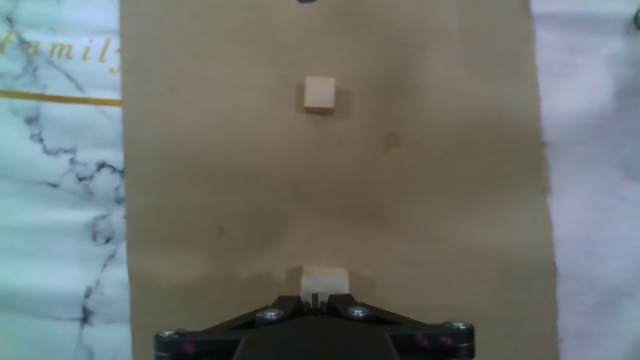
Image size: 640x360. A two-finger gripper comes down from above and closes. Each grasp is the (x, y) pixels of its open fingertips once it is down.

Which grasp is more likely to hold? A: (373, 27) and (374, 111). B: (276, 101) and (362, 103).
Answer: B

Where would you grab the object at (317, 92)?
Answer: [[290, 96], [349, 97]]

